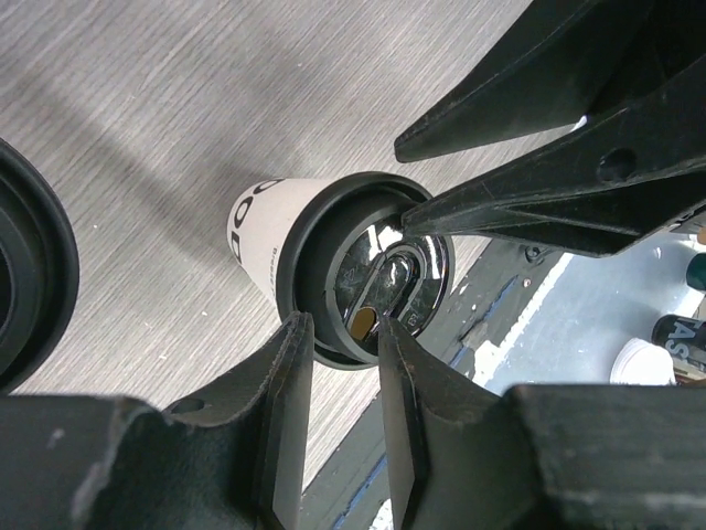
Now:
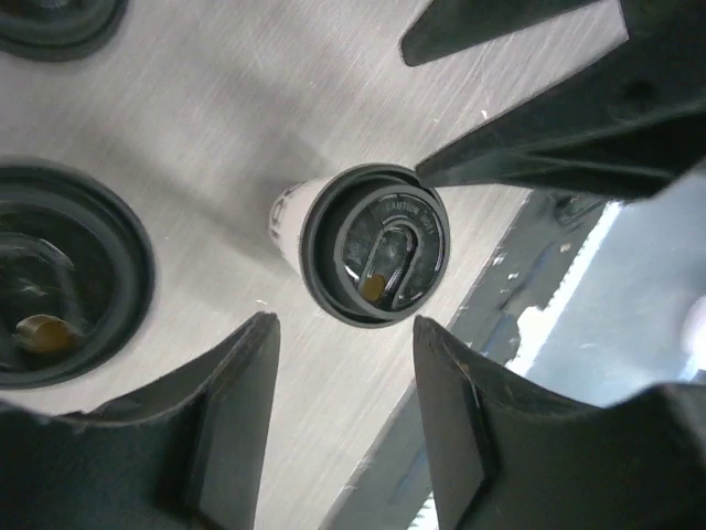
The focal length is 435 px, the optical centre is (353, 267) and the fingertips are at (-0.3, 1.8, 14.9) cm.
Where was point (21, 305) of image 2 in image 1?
out of view
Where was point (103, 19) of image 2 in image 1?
out of view
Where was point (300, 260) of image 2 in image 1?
[273, 277]
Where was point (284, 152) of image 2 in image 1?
[257, 140]
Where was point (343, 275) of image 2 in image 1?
[333, 307]
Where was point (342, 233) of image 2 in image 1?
[338, 256]
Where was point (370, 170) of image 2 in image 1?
[370, 181]
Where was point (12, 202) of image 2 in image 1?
out of view
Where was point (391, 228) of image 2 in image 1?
[393, 254]
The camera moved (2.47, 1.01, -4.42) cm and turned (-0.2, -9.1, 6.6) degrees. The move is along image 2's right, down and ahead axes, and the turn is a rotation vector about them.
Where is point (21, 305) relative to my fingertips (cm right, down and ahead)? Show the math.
Match in image 1: out of view, so can't triangulate
Estimated depth ≈ 15.2 cm
Right of the camera ≈ -11.8 cm
Down from the camera ≈ 1.3 cm
Offset = (right, down, depth) - fingertips = (-11.8, 1.3, 15.2) - (-0.3, 1.8, 14.9) = (-11.5, -0.5, 0.3) cm
Between the fingers? no
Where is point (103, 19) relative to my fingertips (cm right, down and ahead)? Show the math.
Match in image 1: out of view, so can't triangulate
Estimated depth ≈ 22.0 cm
Right of the camera ≈ -12.9 cm
Down from the camera ≈ -12.7 cm
Offset = (right, down, depth) - fingertips = (-12.9, -12.7, 22.0) - (-0.3, 1.8, 14.9) = (-12.6, -14.5, 7.1) cm
Between the fingers? no
